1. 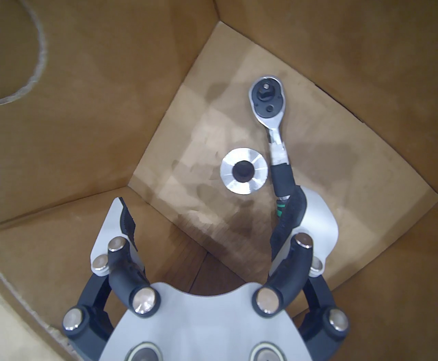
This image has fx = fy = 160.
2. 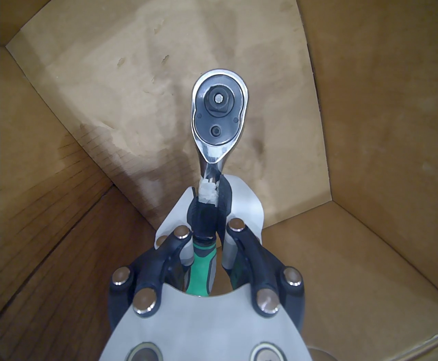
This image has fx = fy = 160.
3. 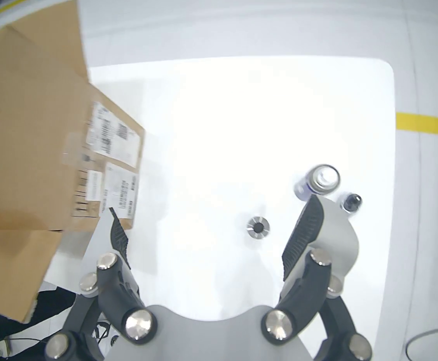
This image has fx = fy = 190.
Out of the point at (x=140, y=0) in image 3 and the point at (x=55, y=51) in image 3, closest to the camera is the point at (x=55, y=51) in image 3.
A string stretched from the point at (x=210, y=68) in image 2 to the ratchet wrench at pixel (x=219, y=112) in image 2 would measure 73 millimeters.
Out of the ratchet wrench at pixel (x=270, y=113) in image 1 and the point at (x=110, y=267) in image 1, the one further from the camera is the ratchet wrench at pixel (x=270, y=113) in image 1.
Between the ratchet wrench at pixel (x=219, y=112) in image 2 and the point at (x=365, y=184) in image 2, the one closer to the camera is the ratchet wrench at pixel (x=219, y=112) in image 2.
